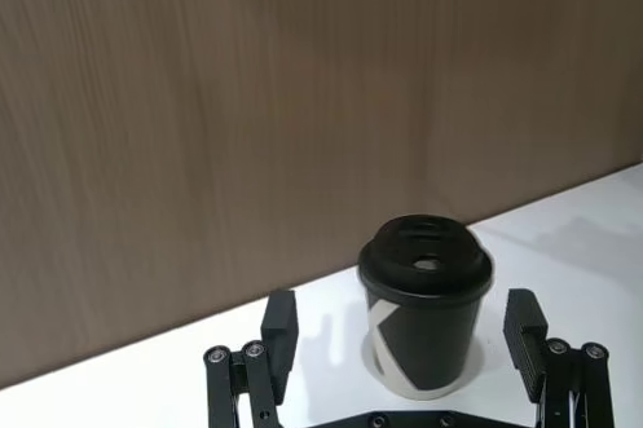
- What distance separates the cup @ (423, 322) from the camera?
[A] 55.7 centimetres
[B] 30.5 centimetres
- [B] 30.5 centimetres
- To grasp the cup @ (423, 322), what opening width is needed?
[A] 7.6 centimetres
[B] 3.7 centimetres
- [A] 7.6 centimetres
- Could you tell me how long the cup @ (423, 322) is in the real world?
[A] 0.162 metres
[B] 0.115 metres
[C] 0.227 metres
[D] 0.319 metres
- [B] 0.115 metres
